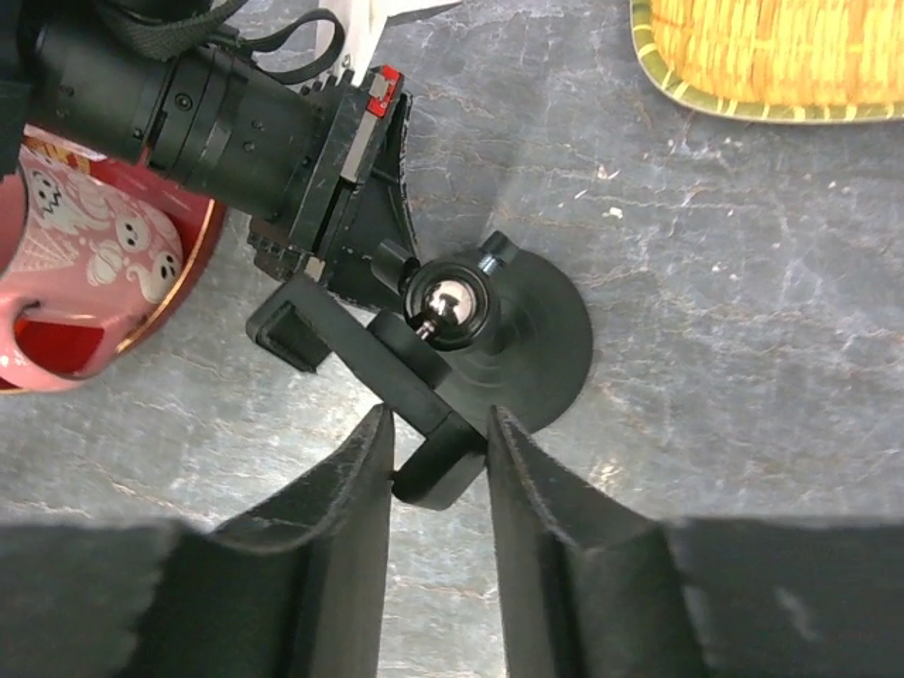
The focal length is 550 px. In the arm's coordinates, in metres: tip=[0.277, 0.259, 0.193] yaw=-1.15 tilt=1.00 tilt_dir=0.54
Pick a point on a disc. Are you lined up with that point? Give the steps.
Disc: pixel (534, 370)
Where the gripper would land, going straight down: (442, 417)
Offset right in the picture ≈ 0.020 m
Offset up in the picture ≈ 0.023 m
Picture right, in the arm's axes = (cos(yaw), sin(yaw)) = (cos(-1.15), sin(-1.15)) = (0.408, -0.913)
Picture up, in the arm's axes = (-sin(yaw), cos(yaw)) = (0.913, 0.408)
Move = offset right * picture right + offset up * picture up = 0.020 * (0.408, -0.913) + 0.023 * (0.913, 0.408) = (0.029, -0.009) m
New position = tip + move = (0.277, 0.259) + (0.029, -0.009) = (0.306, 0.250) m
Distance to move = sqrt(0.029^2 + (-0.009)^2) = 0.030 m
Lined up (within 0.02 m)? 0.030 >= 0.02, so no
